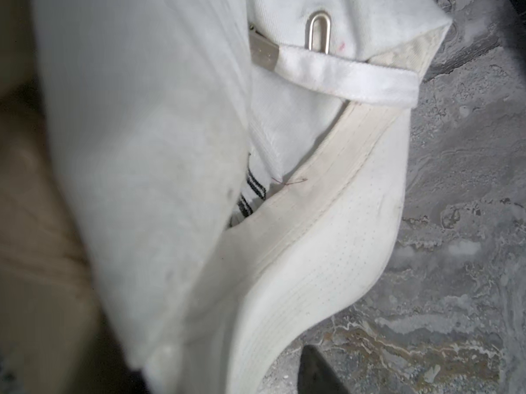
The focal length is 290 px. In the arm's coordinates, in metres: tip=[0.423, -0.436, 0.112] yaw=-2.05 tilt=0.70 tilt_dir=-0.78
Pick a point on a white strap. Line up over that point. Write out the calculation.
White strap: pixel (364, 82)
Where the gripper would land: (205, 312)
Gap right in the picture: about 0.067 m
Gap up in the picture: about 0.112 m
Picture right, in the arm's axes = (cos(yaw), sin(yaw)) = (cos(-2.05), sin(-2.05)) = (-0.461, -0.887)
Picture up, in the arm's axes = (-sin(yaw), cos(yaw)) = (0.887, -0.461)
Move = gap right * picture right + gap up * picture up = 0.067 * (-0.461, -0.887) + 0.112 * (0.887, -0.461) = (0.068, -0.111) m
New position = tip + move = (0.423, -0.436) + (0.068, -0.111) = (0.491, -0.547) m
Distance to move = sqrt(0.068^2 + (-0.111)^2) = 0.130 m
Lined up already (within 0.02 m)? 0.130 >= 0.02, so no
